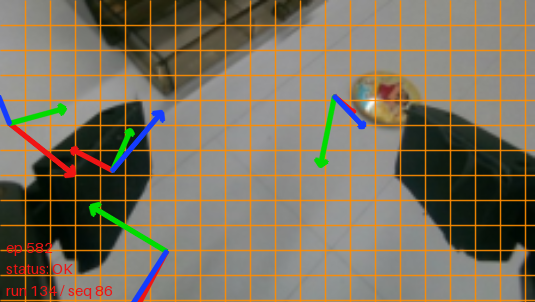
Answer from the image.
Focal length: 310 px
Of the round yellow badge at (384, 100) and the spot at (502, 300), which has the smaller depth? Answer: The spot at (502, 300).
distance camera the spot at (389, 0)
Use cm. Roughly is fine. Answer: Approximately 26 centimeters.
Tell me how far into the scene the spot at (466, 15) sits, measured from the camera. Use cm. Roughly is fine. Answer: Approximately 26 centimeters.
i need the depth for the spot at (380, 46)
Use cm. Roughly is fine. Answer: It's about 24 centimeters away.
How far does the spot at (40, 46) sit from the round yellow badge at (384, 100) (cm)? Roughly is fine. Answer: Close to 24 centimeters.
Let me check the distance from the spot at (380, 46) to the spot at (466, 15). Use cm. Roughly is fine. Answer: Looks like 9 centimeters.
